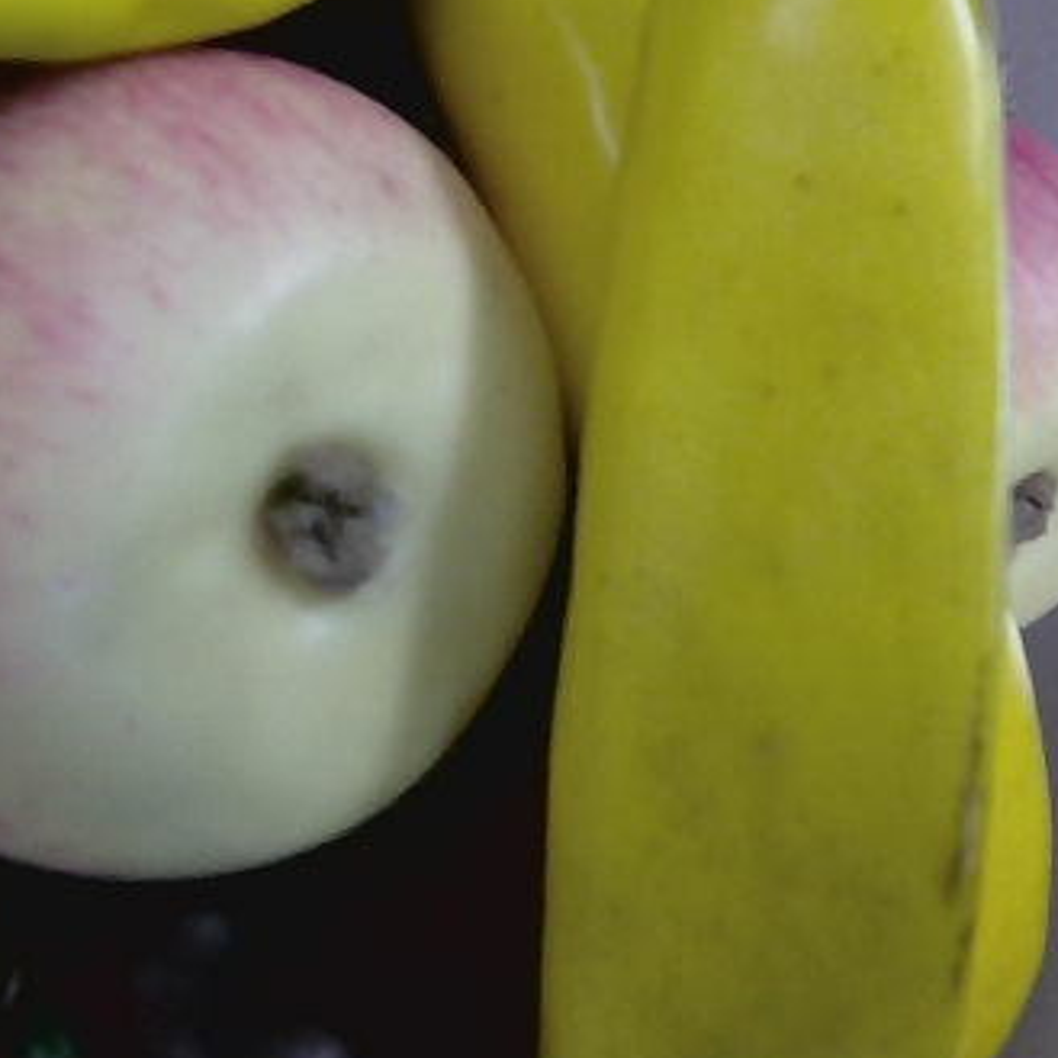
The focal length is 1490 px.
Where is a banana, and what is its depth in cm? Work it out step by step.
Location: (789, 596)
Edges: (582, 448), (999, 487)
Apparent span = √((999 − 582)² + (487 − 448)²) = 419 px
Actual span ≈ 3.2 cm
Depth = focal length × actual span / apparent span = 1490 × 3.2 / 419 = 11.4 cm
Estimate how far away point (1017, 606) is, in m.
0.21
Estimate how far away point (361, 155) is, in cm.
13.1
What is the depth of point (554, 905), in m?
0.12
